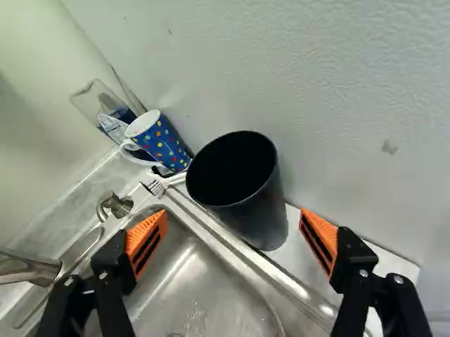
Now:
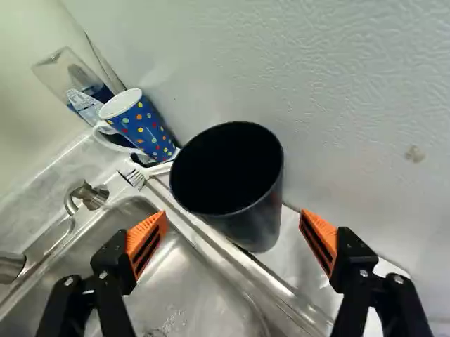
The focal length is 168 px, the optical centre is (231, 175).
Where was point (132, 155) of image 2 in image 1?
[153, 167]
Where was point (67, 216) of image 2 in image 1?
[98, 225]
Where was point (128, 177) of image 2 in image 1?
[149, 188]
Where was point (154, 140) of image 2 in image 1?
[171, 153]
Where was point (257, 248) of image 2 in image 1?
[267, 245]
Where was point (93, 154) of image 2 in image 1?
[119, 168]
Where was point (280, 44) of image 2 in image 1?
[268, 68]
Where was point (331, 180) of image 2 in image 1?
[329, 177]
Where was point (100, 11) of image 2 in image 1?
[124, 49]
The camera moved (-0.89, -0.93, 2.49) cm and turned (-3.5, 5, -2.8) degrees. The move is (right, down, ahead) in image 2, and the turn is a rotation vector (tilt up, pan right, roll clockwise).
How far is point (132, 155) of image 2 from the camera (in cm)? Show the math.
Match in image 1: (153, 167)
Lens distortion: small
Without the rotation = (153, 167) rotated by (3.5, -5, 2.8) degrees = (135, 152)
Disparity in x = 135 - 132 = 3 px, too small to triangulate
Estimated depth ≈ 37.1 cm
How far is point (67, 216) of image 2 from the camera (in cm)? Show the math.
Match in image 1: (98, 225)
Lens distortion: small
Without the rotation = (98, 225) rotated by (3.5, -5, 2.8) degrees = (72, 210)
Disparity in y = 210 - 216 = -6 px, too small to triangulate
Estimated depth ≈ 38.0 cm
